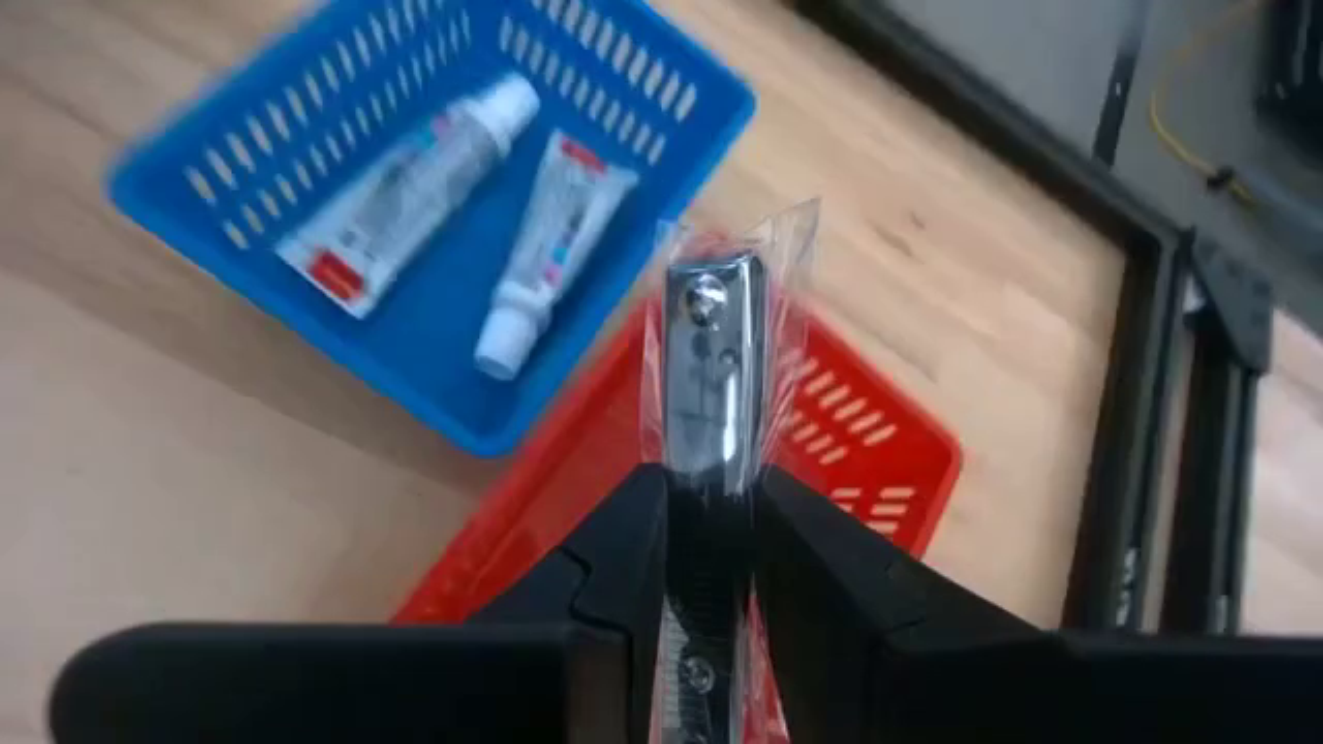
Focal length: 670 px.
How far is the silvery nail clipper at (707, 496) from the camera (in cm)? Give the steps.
Physical size ≈ 1.2 cm
Edges: (668, 495), (751, 498)
Size in pixels = √((751 − 668)² + (498 − 495)²) = 83 px
Distance from the camera = focal length × physical size ÷ size in pixels = 670 × 1.2 ÷ 83 = 9.7 cm
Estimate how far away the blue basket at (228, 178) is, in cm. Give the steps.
Physical size ≈ 11.2 cm
Edges: (283, 37), (631, 283)
Size in pixels = √((631 − 283)² + (283 − 37)²) = 426 px
Distance from the camera = focal length × physical size ÷ size in pixels = 670 × 11.2 ÷ 426 = 17.6 cm
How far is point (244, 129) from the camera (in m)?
0.176
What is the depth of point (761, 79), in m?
0.305
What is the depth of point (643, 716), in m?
0.080
